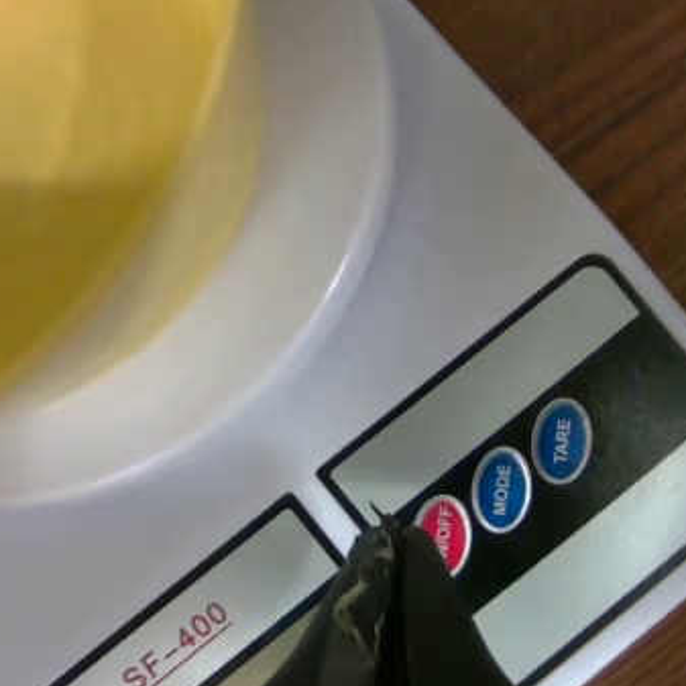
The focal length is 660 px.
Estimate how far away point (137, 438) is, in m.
0.114
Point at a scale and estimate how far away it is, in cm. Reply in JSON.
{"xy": [485, 387], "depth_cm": 12.5}
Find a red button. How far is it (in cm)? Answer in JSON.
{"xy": [444, 522], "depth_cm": 12.3}
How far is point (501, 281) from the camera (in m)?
0.127
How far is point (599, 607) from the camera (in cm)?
12.3
